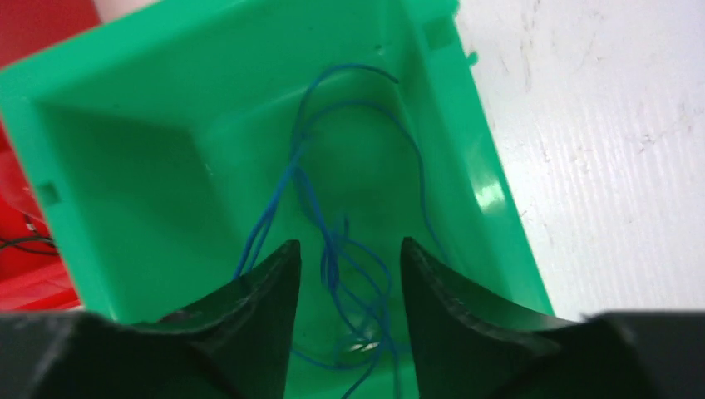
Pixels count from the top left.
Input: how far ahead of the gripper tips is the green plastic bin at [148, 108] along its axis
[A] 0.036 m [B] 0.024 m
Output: [B]
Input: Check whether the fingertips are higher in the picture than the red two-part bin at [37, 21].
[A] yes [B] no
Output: [B]
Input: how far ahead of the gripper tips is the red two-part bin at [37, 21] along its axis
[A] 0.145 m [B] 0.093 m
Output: [B]
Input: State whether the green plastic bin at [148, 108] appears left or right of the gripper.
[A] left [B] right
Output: [A]
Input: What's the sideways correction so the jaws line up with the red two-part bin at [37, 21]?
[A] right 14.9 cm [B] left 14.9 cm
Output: [B]
